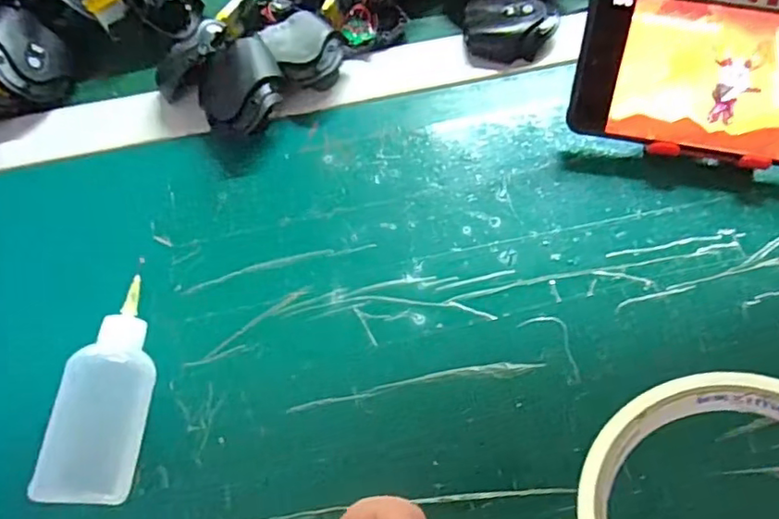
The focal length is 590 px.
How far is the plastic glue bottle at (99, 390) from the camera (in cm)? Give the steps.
Edges: (139, 275), (70, 505)
True size ~ 11.4 cm
Apparent size = sqrt((139 - 70)**2 + (505 - 275)**2) = 240 px
Depth = focal length * true size / apparent size = 590 * 11.4 / 240 = 28.0 cm
